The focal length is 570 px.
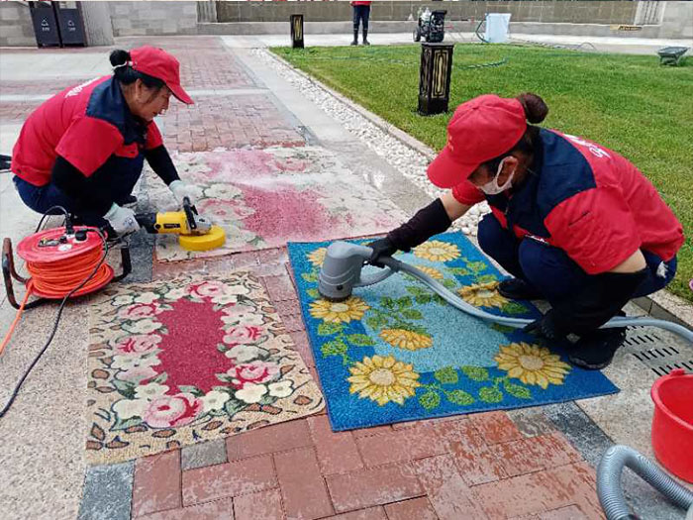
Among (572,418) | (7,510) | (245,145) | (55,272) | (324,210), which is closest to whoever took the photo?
(7,510)

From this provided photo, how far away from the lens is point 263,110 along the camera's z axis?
6.98 m

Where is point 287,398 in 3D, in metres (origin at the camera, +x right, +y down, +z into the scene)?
(-0.22, 0.52, 2.16)

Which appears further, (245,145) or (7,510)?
(245,145)

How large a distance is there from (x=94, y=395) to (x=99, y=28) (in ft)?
50.1

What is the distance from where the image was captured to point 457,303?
2678 mm

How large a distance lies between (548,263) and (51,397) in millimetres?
1961

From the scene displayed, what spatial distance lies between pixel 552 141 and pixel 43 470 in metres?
2.09

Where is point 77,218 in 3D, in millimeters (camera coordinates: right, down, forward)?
(-1461, -226, 3107)

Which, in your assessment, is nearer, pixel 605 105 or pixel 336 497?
pixel 336 497

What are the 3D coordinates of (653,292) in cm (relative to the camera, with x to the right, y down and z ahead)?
(137, 15, 255)

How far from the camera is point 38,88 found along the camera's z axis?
8383 millimetres

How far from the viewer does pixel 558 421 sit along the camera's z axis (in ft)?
6.87

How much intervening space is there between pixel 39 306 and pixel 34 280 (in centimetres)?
13

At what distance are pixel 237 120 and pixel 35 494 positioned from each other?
5184 mm

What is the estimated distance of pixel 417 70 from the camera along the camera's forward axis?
9.86 metres

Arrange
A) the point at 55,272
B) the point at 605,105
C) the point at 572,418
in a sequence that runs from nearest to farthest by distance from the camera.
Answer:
the point at 572,418 → the point at 55,272 → the point at 605,105

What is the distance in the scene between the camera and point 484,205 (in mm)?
4094

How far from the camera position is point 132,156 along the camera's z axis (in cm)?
316

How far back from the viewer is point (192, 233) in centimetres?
331

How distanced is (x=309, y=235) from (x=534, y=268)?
1.63 metres

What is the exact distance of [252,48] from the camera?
14352mm
